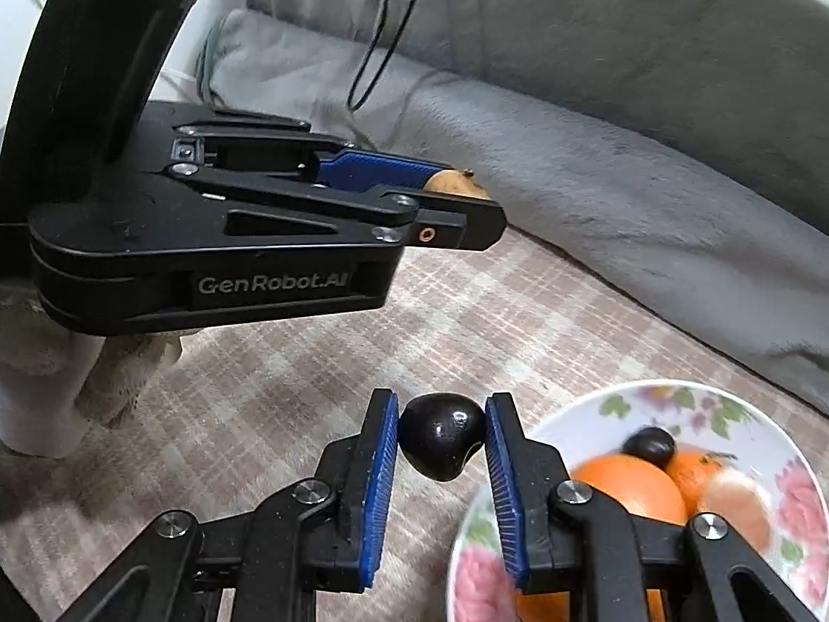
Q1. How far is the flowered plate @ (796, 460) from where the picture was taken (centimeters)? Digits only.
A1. 15.4

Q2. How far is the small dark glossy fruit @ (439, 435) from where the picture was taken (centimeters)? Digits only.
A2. 11.6

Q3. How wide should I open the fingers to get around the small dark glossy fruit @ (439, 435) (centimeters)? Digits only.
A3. 2.3

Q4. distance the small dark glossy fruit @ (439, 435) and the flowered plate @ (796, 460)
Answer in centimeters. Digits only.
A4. 17.8

